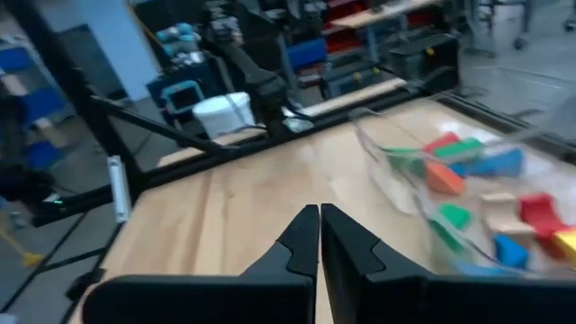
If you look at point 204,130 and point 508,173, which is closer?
point 508,173

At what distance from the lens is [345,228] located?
8.3 centimetres

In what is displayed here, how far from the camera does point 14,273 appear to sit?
206.1cm

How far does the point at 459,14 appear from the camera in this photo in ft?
11.340

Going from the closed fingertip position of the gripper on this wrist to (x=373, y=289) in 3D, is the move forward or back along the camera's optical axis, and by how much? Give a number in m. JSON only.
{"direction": "back", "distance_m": 0.056}

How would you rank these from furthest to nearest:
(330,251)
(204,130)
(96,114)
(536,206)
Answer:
(204,130) > (96,114) > (536,206) > (330,251)

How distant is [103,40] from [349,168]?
4.900 metres

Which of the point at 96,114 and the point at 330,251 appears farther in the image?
the point at 96,114

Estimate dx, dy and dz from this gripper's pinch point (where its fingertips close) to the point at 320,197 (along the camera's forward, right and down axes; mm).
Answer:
(367, 40, 38)

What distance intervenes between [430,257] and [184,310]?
346 millimetres

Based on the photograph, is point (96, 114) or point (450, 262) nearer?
point (450, 262)

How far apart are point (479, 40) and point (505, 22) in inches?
26.64

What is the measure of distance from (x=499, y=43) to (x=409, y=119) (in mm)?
3559

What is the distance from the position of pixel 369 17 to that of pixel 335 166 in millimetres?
2884

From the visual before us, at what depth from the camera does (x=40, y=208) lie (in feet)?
2.237

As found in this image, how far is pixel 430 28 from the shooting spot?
3.556 m

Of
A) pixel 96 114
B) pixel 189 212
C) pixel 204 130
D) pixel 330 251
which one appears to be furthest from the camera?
pixel 204 130

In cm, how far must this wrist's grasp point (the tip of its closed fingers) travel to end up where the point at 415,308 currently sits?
7.0

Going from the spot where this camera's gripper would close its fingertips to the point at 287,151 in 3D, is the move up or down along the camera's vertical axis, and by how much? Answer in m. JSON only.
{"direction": "up", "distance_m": 0.044}

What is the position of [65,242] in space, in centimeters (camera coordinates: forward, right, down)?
(222.8, -172.4, 61.1)

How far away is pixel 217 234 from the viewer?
0.474 meters

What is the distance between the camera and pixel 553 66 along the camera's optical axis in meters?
2.411

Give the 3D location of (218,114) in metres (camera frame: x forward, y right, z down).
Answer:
(2.071, -0.505, -0.340)

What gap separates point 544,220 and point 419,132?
284 mm

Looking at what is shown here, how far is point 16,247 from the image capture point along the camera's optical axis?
237.6 centimetres

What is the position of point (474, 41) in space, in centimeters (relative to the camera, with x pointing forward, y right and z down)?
(336.9, 214.6, -140.5)

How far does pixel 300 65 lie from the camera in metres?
3.479
